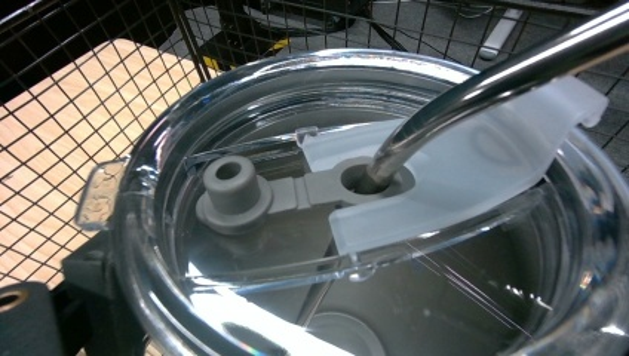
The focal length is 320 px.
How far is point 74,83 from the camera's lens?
16.16 inches
